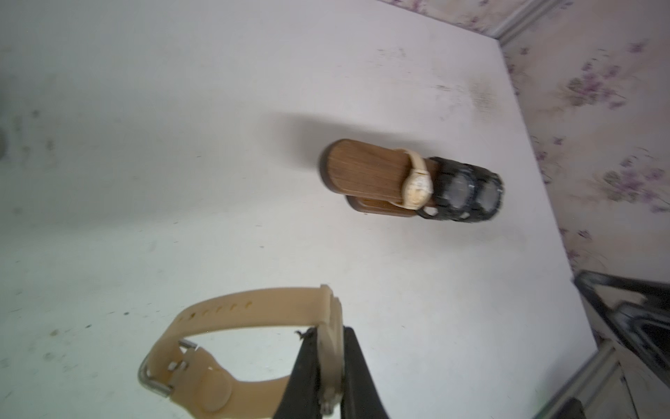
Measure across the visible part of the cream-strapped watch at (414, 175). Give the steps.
Physical size ≈ 5.7 cm
Opposite edges: (410, 209), (417, 153)
Apparent size = √((417 - 410)² + (209 - 153)²) = 56 px
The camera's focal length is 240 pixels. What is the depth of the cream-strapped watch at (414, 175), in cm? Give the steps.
Depth = focal length × physical size / apparent size = 240 × 5.7 / 56 = 24.4 cm
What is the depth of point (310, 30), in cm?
34.2
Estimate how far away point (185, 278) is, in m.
0.22
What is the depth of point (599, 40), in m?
0.50
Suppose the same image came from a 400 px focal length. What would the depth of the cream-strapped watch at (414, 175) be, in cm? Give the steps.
Depth = focal length × physical size / apparent size = 400 × 5.7 / 56 = 40.7 cm
